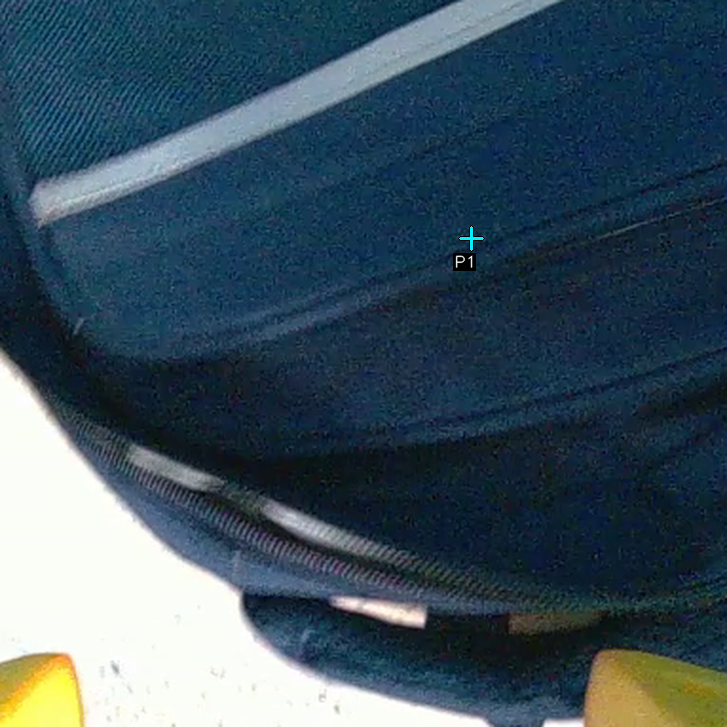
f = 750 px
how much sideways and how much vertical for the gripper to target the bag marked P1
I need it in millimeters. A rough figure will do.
Right by 29 mm, up by 37 mm.

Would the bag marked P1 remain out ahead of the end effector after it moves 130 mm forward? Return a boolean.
False

